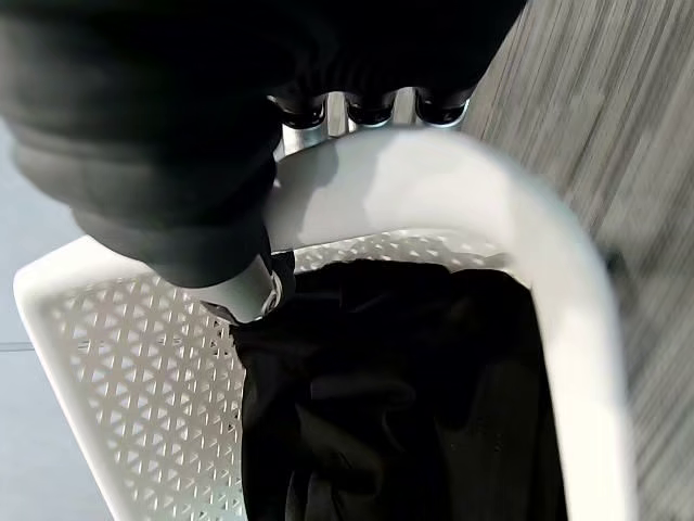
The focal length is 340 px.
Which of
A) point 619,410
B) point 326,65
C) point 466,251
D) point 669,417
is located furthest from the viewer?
point 669,417

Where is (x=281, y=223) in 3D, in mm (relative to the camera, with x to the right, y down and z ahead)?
(-13, -14, 87)

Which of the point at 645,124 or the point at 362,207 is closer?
the point at 362,207

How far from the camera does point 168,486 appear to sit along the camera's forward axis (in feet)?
0.673

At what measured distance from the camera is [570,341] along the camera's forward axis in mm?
93

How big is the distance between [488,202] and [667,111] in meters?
0.894

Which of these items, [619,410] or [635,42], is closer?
[619,410]

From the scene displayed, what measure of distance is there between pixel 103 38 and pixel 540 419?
6.24 inches

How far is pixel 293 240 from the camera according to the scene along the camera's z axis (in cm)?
9.1

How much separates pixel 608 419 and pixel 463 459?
58mm

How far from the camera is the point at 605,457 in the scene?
98 millimetres

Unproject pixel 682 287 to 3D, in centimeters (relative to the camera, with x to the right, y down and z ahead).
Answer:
(66.0, 1.8, 63.6)

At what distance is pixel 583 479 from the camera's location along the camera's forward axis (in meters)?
0.101

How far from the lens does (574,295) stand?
0.088 metres

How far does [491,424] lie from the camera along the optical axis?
5.35 inches

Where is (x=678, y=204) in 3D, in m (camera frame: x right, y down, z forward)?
(0.659, -0.138, 0.642)

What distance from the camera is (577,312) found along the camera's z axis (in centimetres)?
9.0

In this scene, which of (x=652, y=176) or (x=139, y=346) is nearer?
(x=139, y=346)

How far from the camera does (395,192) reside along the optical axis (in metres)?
0.082

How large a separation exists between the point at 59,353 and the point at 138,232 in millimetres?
168

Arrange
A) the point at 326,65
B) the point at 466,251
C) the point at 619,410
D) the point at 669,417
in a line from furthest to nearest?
the point at 669,417 > the point at 466,251 > the point at 619,410 > the point at 326,65

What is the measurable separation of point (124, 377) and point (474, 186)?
207 mm

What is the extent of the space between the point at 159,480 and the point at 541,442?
0.667ft
